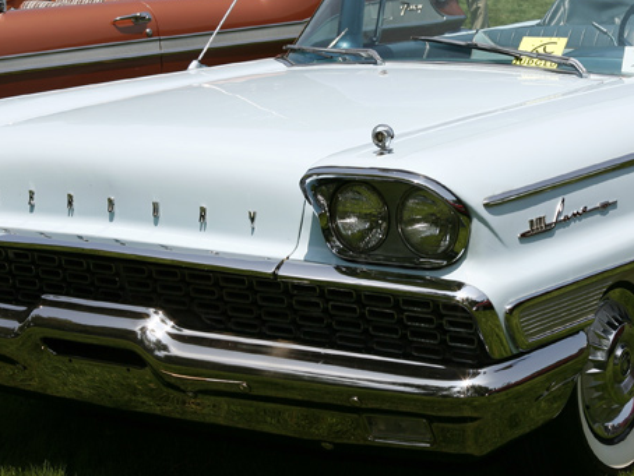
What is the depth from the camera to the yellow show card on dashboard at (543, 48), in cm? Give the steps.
Opposite edges: (517, 48), (564, 50)
Physical size across the view: about 14.1 cm
Apparent size = sqrt((564 - 517)^2 + (50 - 48)^2) = 47 px
Focal length: about 1280 px
Distance from the camera = focal length * physical size / apparent size = 1280 * 14.1 / 47 = 384.0 cm
